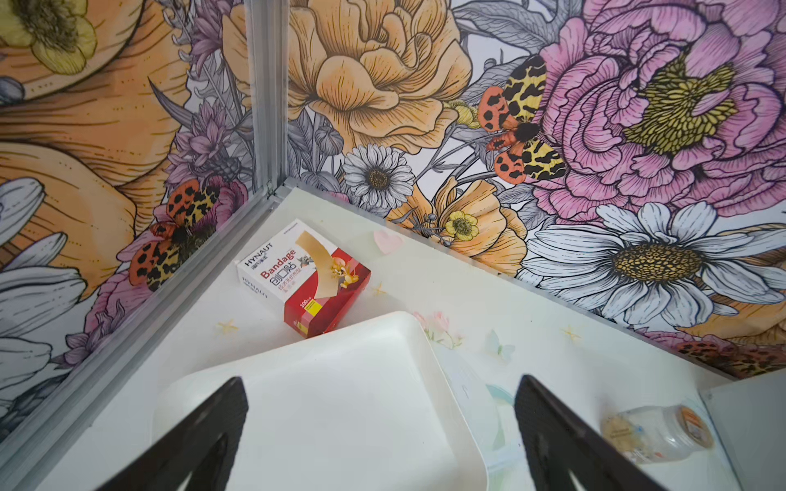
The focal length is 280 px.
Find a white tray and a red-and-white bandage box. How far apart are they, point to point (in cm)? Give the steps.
White tray: pixel (356, 422), depth ≈ 29.5 cm
Red-and-white bandage box: pixel (307, 278), depth ≈ 33.9 cm
Difference in the image plane ≈ 15.2 cm
Depth difference = 33.9 - 29.5 = 4.4 cm
Distance = sqrt(difference in the image plane^2 + depth difference^2) = sqrt(15.2^2 + 4.4^2) = 15.8 cm
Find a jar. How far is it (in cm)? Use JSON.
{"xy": [653, 433], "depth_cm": 31.5}
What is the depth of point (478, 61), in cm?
33.6
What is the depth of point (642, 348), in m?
0.478
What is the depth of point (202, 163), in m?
0.367
